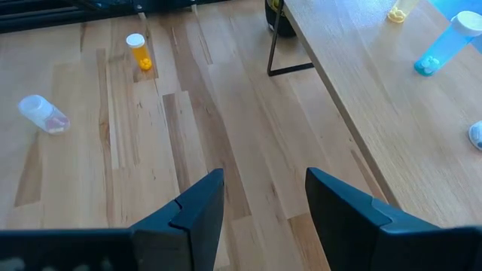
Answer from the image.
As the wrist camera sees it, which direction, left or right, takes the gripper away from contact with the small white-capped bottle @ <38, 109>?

Right

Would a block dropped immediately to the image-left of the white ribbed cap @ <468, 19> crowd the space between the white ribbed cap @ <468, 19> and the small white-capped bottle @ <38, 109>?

Yes

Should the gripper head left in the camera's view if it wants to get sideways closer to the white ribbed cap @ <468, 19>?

No

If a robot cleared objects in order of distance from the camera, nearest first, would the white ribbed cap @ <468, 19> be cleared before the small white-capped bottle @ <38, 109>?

Yes

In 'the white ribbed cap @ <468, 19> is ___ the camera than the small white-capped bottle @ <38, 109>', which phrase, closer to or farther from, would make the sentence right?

Closer to

